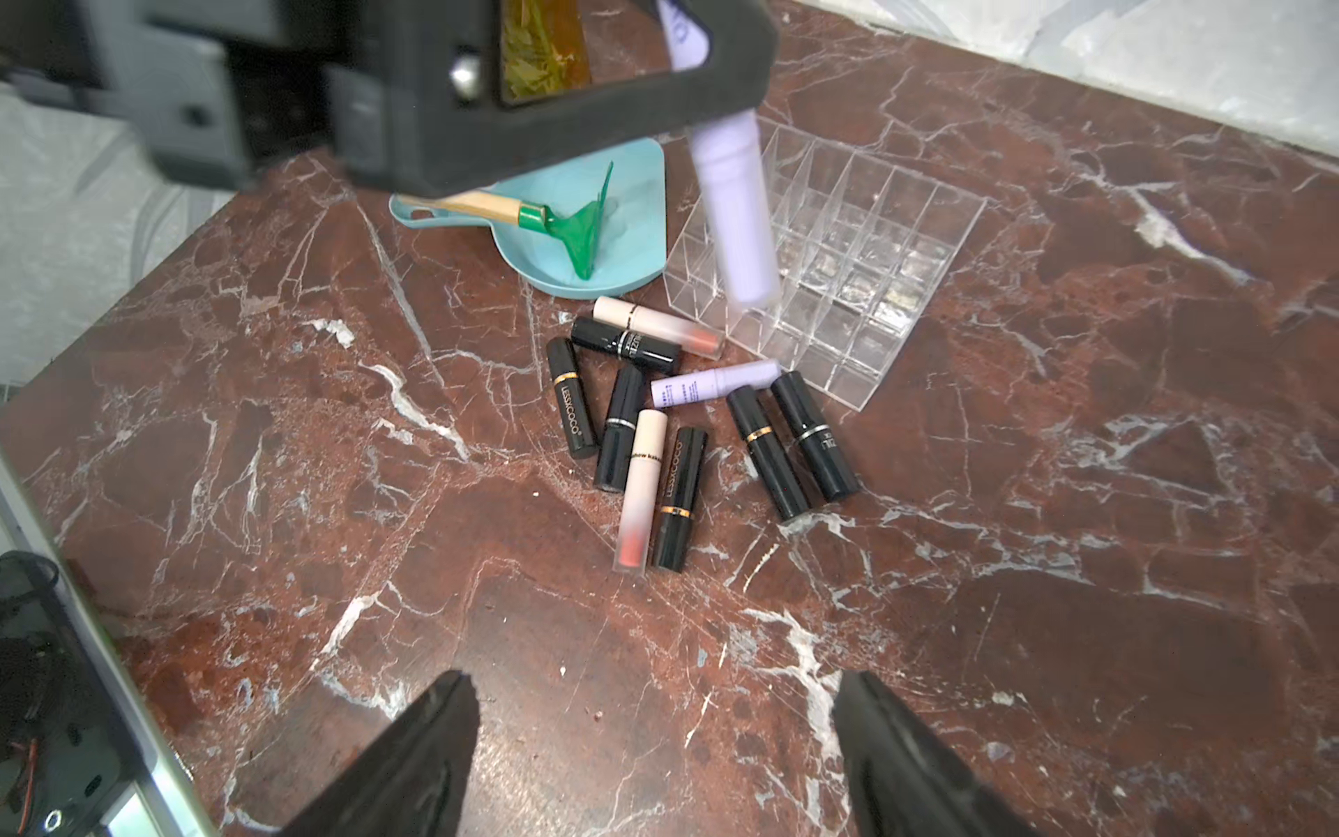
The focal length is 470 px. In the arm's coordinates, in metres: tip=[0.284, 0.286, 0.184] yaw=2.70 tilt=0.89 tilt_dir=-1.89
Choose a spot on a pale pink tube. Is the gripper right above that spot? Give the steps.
Pale pink tube: at (648, 443)
Spot straight below the gripper: (706, 661)
Error right in the image: about -0.029 m
Error up in the image: about 0.112 m
Image right, in the arm's axes = (cos(yaw), sin(yaw)) = (cos(2.70), sin(2.70)) = (-0.904, 0.427)
Image up, in the arm's axes = (-sin(yaw), cos(yaw)) = (-0.427, -0.904)
Move = error right * image right + error up * image up = -0.029 * (-0.904, 0.427) + 0.112 * (-0.427, -0.904) = (-0.022, -0.114) m
New position = tip + move = (0.284, 0.286) + (-0.022, -0.114) = (0.262, 0.172) m
Distance to move = sqrt((-0.022)^2 + (-0.114)^2) = 0.116 m
Lined up (within 0.02 m)? 0.116 >= 0.02, so no
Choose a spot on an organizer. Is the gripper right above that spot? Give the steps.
Organizer: at (834, 312)
Spot straight below the gripper: (706, 661)
Error right in the image: about 0.092 m
Error up in the image: about 0.192 m
Image right, in the arm's axes = (cos(yaw), sin(yaw)) = (cos(2.70), sin(2.70)) = (-0.904, 0.427)
Image up, in the arm's axes = (-sin(yaw), cos(yaw)) = (-0.427, -0.904)
Move = error right * image right + error up * image up = 0.092 * (-0.904, 0.427) + 0.192 * (-0.427, -0.904) = (-0.165, -0.134) m
New position = tip + move = (0.284, 0.286) + (-0.165, -0.134) = (0.119, 0.152) m
Distance to move = sqrt((-0.165)^2 + (-0.134)^2) = 0.213 m
Lined up (within 0.02 m)? 0.213 >= 0.02, so no
